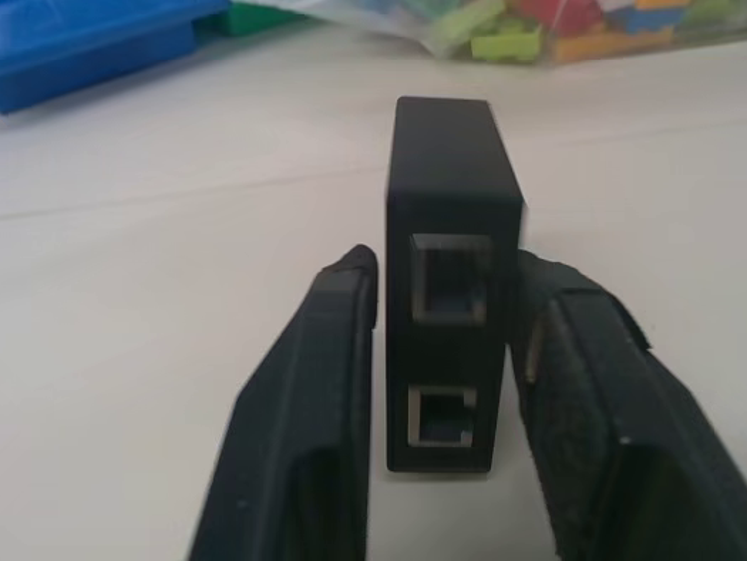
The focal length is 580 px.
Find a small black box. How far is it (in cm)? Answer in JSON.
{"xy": [453, 184], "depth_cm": 8.4}
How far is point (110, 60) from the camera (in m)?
0.277
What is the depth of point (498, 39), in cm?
26.9
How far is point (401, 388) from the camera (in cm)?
9.6
